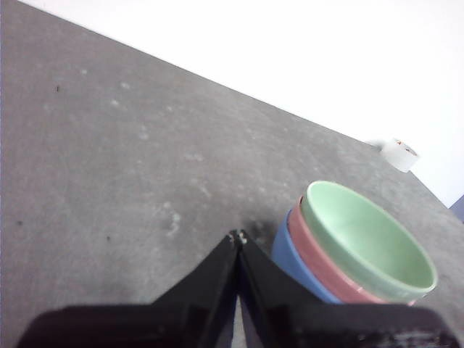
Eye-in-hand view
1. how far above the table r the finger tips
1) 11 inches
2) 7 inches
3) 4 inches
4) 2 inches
2
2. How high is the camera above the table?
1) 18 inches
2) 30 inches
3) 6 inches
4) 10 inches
4
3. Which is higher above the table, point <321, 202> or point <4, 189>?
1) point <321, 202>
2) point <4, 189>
1
